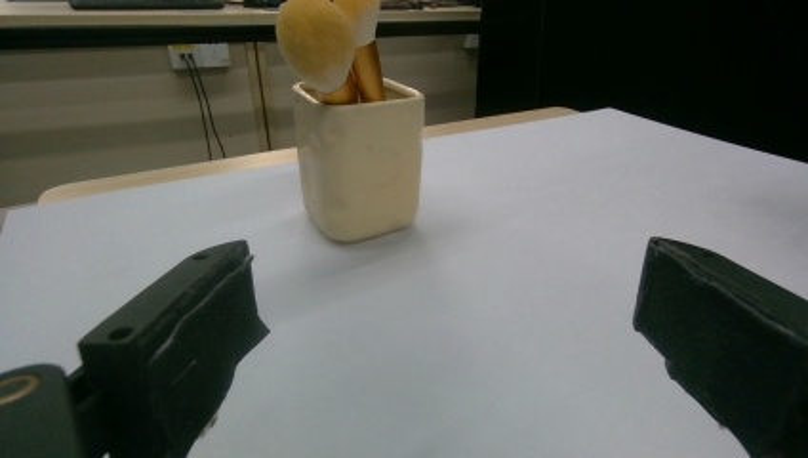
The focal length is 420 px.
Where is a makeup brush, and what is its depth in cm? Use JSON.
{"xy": [313, 27], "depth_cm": 21.4}
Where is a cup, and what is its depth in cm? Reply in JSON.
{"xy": [357, 138], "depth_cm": 27.8}
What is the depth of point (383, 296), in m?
0.275
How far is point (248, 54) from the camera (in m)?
1.372
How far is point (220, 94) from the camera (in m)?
1.367
